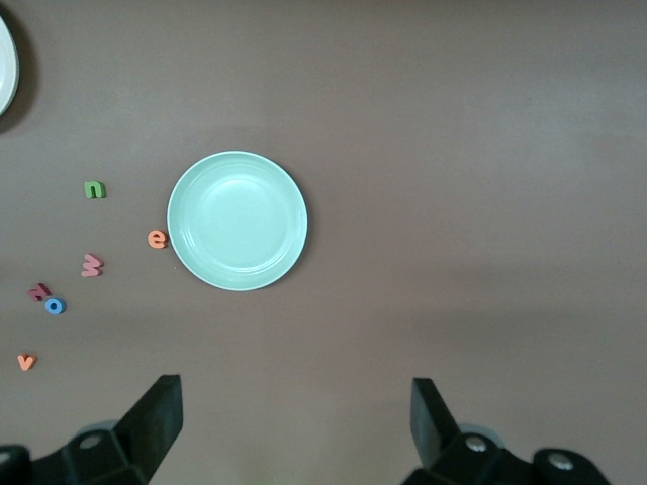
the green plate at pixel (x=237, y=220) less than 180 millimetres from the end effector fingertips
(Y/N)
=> N
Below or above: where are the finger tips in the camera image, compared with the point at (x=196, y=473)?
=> above
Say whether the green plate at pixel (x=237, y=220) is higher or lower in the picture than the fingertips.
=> higher
